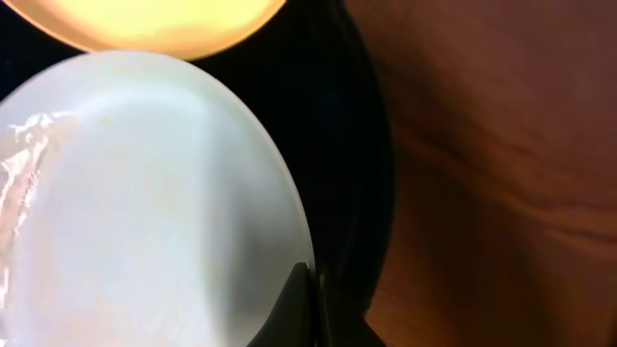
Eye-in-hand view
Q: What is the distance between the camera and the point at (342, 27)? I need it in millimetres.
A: about 211mm
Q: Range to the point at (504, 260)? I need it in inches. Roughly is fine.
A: about 9in
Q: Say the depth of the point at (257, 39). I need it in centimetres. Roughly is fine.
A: about 20cm
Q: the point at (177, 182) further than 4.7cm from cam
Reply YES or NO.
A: YES
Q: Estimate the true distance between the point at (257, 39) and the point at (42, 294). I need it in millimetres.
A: about 171mm
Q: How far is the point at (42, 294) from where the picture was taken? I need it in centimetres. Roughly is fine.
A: about 13cm
